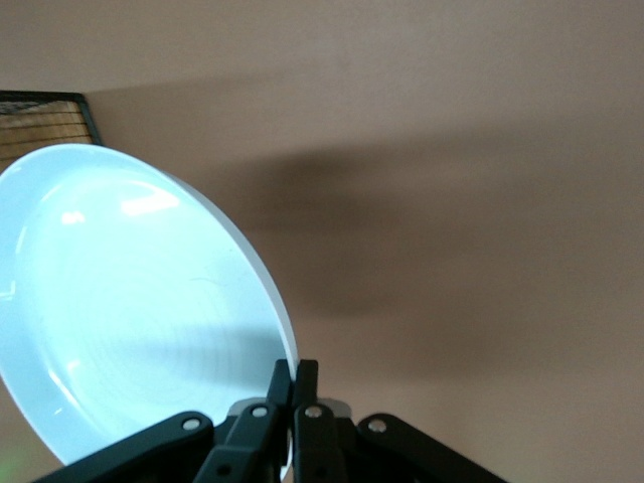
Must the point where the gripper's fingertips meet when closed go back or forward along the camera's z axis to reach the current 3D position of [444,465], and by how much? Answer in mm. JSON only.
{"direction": "back", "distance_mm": 70}

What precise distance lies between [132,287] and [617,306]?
48.3 centimetres

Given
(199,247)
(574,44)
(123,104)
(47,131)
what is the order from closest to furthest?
1. (199,247)
2. (574,44)
3. (47,131)
4. (123,104)

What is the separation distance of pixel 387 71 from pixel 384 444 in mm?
360

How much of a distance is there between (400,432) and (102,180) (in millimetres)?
158

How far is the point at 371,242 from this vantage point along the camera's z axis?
44.7 cm

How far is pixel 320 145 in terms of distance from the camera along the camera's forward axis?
1.372ft

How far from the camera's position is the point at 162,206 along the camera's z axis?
0.17m

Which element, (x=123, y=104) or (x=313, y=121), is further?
(x=123, y=104)

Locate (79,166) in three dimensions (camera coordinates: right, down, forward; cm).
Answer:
(-10.5, -3.3, 16.5)

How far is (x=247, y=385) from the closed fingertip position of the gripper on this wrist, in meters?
0.03

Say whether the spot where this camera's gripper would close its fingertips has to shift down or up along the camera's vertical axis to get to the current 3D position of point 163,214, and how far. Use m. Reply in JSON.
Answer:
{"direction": "up", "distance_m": 0.072}

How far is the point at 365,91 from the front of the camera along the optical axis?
15.42 inches

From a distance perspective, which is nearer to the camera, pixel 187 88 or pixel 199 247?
pixel 199 247

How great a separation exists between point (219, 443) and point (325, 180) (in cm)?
34.6

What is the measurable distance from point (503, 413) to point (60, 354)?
499 mm

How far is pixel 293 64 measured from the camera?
394 mm

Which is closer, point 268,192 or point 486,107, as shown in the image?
point 486,107

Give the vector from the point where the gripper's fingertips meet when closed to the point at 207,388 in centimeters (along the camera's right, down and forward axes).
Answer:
(-4.7, 1.3, 2.8)

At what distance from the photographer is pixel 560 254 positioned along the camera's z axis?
1.368 ft

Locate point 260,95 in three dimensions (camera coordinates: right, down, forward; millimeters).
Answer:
(-68, -156, 410)

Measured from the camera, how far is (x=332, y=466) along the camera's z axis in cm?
8.9

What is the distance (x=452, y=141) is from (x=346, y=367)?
31.0cm

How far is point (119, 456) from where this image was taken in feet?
0.32

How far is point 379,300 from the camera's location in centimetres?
47.1

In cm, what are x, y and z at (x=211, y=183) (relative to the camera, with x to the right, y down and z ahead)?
(-13.2, -6.9, 45.4)

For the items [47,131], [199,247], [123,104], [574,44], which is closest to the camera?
[199,247]
